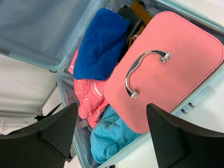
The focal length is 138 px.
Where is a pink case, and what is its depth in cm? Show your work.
Position in the image: (175, 63)
Endpoints: (115, 111), (200, 28)
Size in pixels = √((200 − 115)² + (111 − 28)²) = 119 px
Physical size ≈ 19.2 cm
Depth = focal length × physical size ÷ size in pixels = 138 × 19.2 ÷ 119 = 22.3 cm
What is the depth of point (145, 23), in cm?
35.9
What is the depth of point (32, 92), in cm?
80.7
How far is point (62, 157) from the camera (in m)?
0.104
